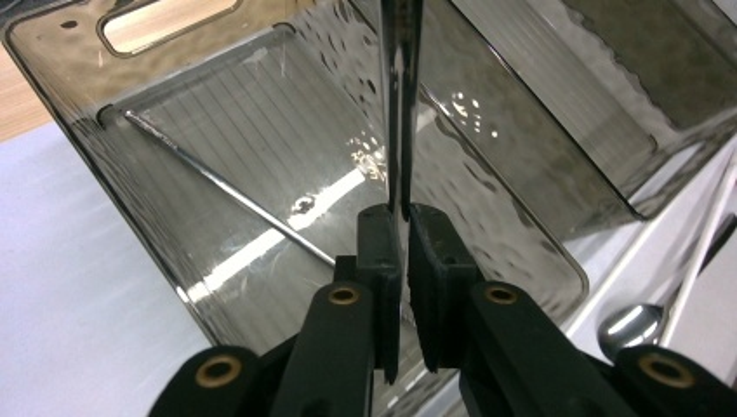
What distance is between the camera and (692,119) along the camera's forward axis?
288mm

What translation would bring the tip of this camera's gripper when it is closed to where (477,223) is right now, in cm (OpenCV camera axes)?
(5.7, 0.1, 11.8)

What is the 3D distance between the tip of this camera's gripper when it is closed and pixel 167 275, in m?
0.10

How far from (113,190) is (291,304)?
11.2 cm

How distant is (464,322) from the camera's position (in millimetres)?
75

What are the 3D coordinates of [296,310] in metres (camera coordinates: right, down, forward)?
(-0.043, 0.060, 0.225)

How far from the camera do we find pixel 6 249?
0.676 feet

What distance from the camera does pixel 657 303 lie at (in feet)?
0.91

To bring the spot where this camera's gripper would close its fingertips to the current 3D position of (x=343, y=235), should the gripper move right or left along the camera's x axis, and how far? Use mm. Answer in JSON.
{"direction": "left", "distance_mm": 26}

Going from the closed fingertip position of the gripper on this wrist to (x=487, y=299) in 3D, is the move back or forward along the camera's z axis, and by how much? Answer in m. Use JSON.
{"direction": "back", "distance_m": 0.045}

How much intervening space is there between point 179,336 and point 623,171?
1.125 feet

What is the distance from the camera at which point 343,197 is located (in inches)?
9.89

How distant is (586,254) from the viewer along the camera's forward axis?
27.7 cm

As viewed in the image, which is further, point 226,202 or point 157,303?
point 226,202

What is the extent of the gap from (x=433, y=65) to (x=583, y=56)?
0.533ft

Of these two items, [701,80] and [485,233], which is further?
[701,80]

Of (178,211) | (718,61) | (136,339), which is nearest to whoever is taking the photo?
(136,339)

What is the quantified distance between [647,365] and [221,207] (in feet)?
0.73

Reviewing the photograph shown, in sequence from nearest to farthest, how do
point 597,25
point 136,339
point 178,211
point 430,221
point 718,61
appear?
point 430,221, point 136,339, point 178,211, point 718,61, point 597,25

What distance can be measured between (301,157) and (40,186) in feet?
0.50

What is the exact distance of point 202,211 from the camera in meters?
0.23

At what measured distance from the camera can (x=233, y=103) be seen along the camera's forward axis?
0.26m

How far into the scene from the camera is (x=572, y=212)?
0.772 feet

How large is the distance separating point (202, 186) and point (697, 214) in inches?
15.05

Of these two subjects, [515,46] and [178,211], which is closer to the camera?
[178,211]

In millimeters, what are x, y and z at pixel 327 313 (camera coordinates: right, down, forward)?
(-7, 18, 66)

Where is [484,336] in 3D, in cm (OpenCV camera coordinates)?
(1.9, 2.1, 6.3)
